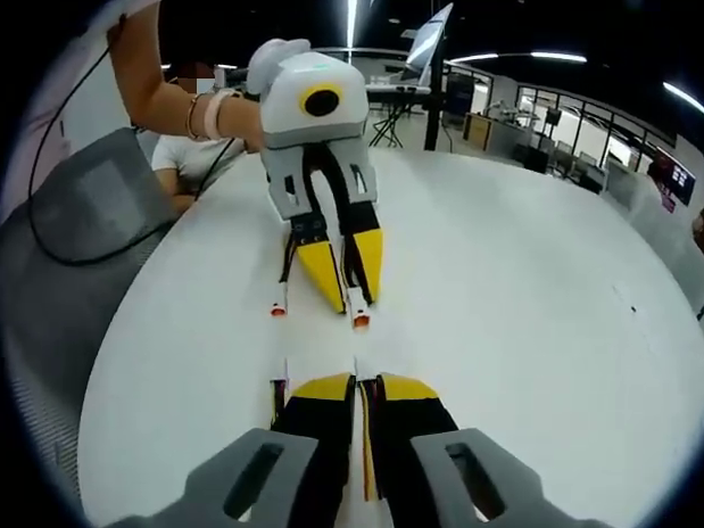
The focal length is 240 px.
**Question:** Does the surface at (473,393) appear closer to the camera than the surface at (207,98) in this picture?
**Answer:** Yes

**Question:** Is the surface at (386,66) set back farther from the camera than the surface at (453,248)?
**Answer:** Yes

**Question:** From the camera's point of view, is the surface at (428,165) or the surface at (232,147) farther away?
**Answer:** The surface at (232,147)

